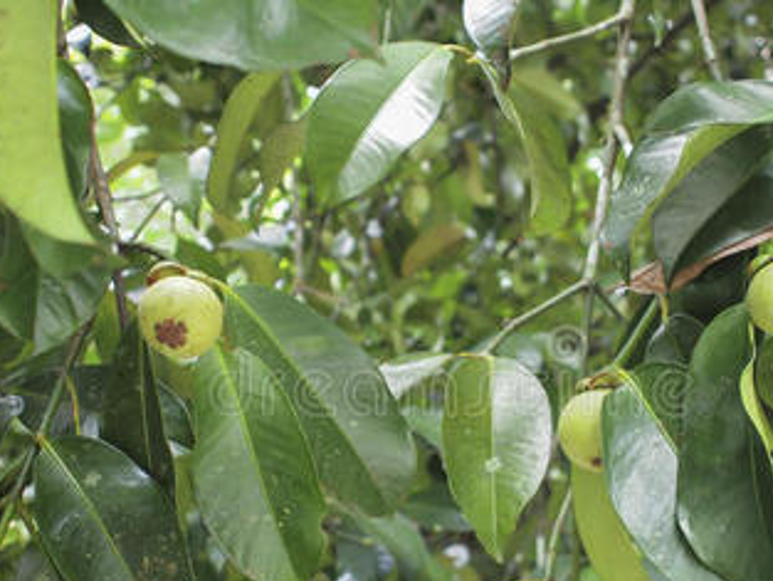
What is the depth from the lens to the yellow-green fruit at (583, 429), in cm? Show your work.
Edges: (592, 389), (584, 469)
True size parallel to the image plane ≈ 5.8 cm
Size in pixels = √((592 − 584)² + (469 − 389)²) = 80 px
Focal length ≈ 1070 px
Distance from the camera = focal length × true size ÷ size in pixels = 1070 × 5.8 ÷ 80 = 77.6 cm
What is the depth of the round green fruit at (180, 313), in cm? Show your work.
Edges: (136, 314), (224, 314)
True size parallel to the image plane ≈ 5.5 cm
Size in pixels = 224 − 136 = 88 px
Distance from the camera = focal length × true size ÷ size in pixels = 1070 × 5.5 ÷ 88 = 66.9 cm
